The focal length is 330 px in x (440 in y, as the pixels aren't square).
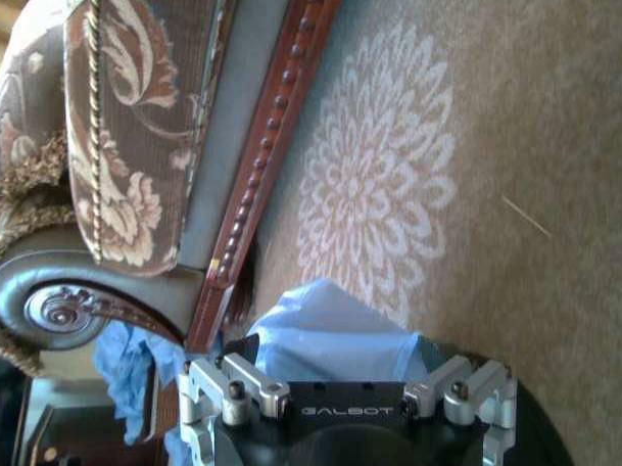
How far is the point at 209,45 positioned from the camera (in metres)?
0.498

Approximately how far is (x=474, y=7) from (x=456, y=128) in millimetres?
120

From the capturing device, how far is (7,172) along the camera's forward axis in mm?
720

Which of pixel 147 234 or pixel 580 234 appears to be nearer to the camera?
pixel 580 234

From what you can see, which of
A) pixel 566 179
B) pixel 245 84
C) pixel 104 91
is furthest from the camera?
pixel 245 84

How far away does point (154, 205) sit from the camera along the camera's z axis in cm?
62.2

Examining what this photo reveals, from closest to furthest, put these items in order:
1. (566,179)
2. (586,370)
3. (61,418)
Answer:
(586,370) → (566,179) → (61,418)

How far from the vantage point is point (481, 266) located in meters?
0.378

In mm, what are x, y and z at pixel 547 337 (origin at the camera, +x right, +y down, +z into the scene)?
(227, 75, 310)

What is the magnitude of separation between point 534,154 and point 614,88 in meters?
0.073

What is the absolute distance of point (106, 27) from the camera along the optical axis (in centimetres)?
47.0

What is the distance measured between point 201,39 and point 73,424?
217.0 centimetres

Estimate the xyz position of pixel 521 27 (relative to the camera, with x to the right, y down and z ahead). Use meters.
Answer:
(0.238, -0.175, 0.369)

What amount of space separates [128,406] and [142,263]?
0.978 m

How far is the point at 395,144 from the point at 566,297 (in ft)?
0.966

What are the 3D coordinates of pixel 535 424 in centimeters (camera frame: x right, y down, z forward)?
(20.8, 13.3, 29.9)

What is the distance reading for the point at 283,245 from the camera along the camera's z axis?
2.837 feet

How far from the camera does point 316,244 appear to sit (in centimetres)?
72.0

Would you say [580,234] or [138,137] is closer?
[580,234]

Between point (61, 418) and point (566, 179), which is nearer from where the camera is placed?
point (566, 179)

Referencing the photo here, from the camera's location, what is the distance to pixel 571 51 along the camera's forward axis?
1.051 ft

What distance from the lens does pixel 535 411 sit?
307mm

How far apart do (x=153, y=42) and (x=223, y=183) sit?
0.290 m
